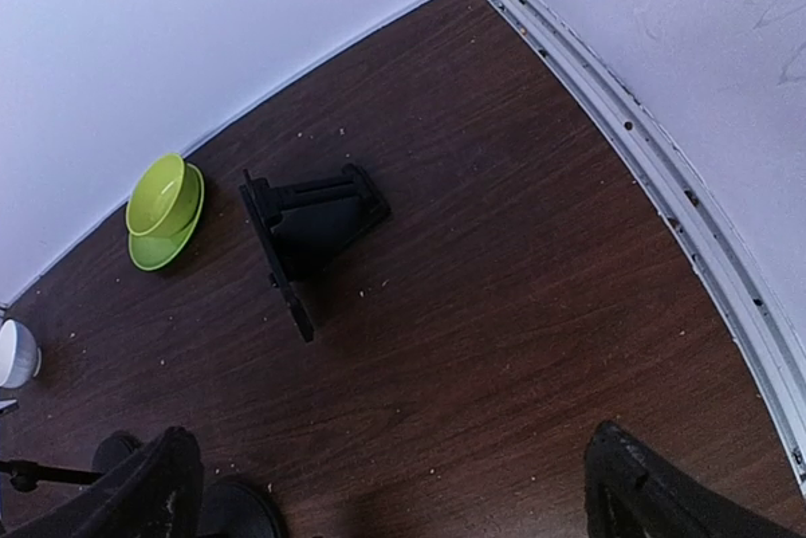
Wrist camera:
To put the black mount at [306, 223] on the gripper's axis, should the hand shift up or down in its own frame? down
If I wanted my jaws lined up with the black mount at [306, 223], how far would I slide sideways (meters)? left: 0.077 meters
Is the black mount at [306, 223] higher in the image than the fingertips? yes
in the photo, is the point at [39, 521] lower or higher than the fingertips lower
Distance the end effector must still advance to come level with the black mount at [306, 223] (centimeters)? approx. 33.3 centimeters
